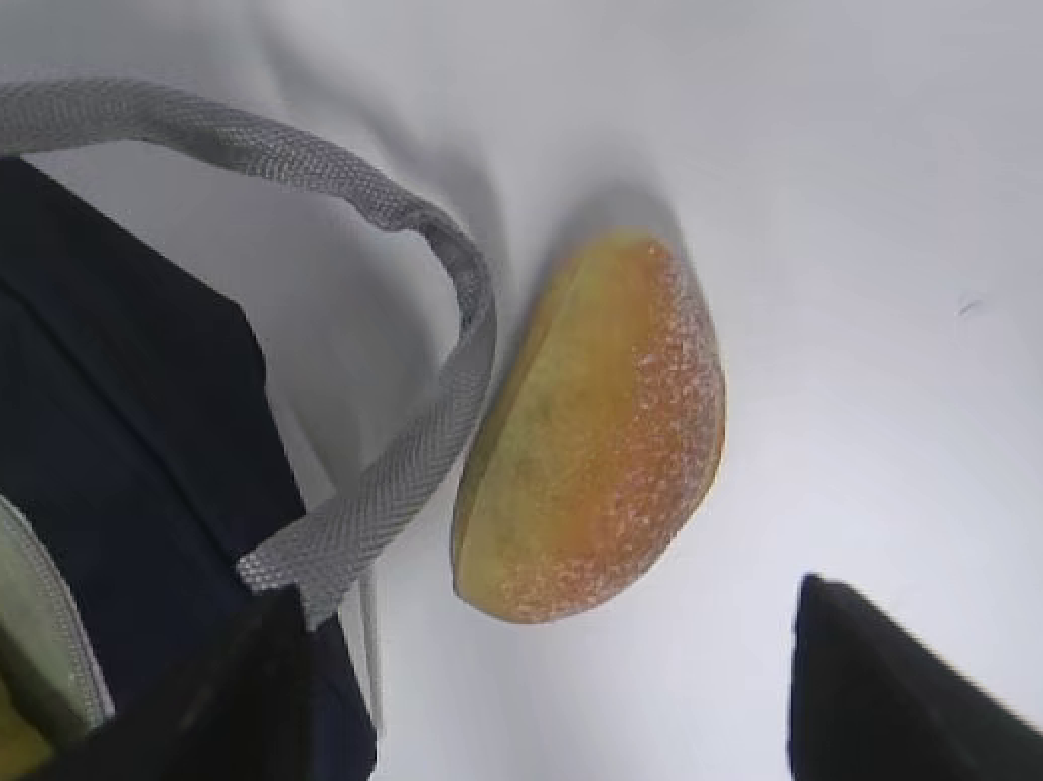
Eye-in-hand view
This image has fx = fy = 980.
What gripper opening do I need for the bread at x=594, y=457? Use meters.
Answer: 0.062 m
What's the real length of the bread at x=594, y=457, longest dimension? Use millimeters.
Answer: 110 mm
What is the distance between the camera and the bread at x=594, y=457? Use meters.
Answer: 0.250 m
